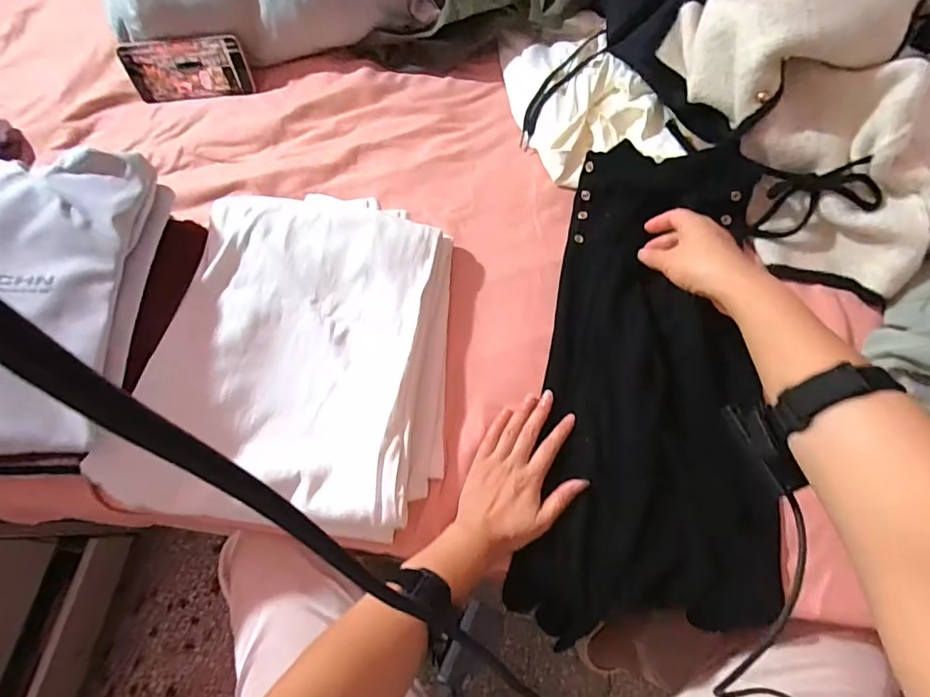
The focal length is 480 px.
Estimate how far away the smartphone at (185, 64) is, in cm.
70.5
